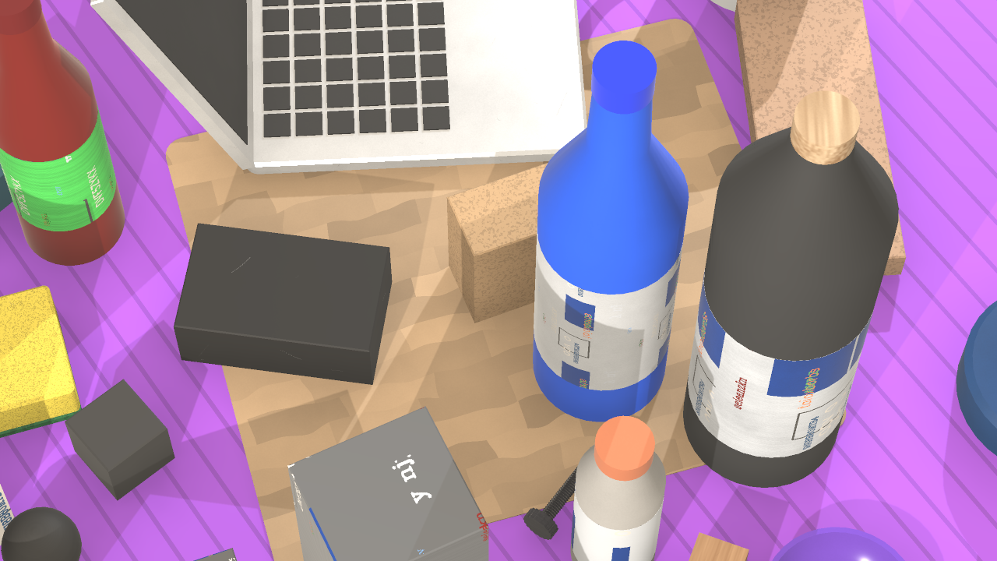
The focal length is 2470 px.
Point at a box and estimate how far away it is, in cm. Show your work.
Pixel: (283, 303)
Edge pixels: (182, 290), (384, 316)
Size in pixels = sqrt((384 - 182)^2 + (316 - 290)^2) = 204 px
True size ≈ 11.4 cm
Distance from the camera = focal length * true size / size in pixels = 2470 * 11.4 / 204 = 138.0 cm
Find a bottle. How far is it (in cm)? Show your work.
Pixel: (787, 295)
Edge pixels: (705, 264), (872, 312)
Size in pixels = sqrt((872 - 705)^2 + (312 - 264)^2) = 174 px
True size ≈ 8.6 cm
Distance from the camera = focal length * true size / size in pixels = 2470 * 8.6 / 174 = 122.1 cm
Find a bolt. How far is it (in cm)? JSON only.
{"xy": [546, 516], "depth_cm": 134.3}
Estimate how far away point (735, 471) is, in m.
1.362
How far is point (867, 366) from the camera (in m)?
1.410
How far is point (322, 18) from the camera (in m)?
1.509
